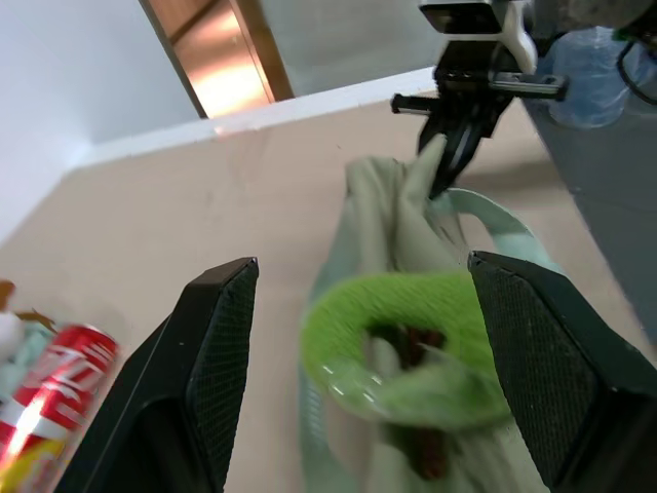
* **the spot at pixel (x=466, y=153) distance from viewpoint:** 25.6 centimetres
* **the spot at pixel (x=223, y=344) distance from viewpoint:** 7.3 centimetres
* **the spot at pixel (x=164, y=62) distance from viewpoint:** 105.7 centimetres
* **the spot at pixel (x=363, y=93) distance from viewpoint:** 64.5 centimetres
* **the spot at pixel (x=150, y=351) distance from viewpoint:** 6.5 centimetres
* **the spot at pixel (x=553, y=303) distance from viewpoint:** 7.0 centimetres
